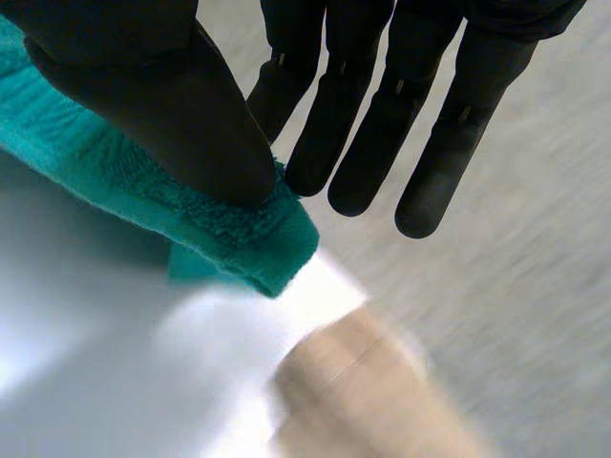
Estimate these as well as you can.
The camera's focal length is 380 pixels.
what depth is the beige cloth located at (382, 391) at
25.2 centimetres.
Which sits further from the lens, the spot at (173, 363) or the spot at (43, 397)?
The spot at (173, 363).
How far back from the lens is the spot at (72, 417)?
18.0 centimetres.
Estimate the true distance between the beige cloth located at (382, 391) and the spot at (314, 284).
26.2 centimetres.
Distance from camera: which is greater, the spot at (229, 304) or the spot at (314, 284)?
The spot at (314, 284).
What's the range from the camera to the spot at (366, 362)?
27.4 centimetres.
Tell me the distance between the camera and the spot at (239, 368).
28.3 centimetres.
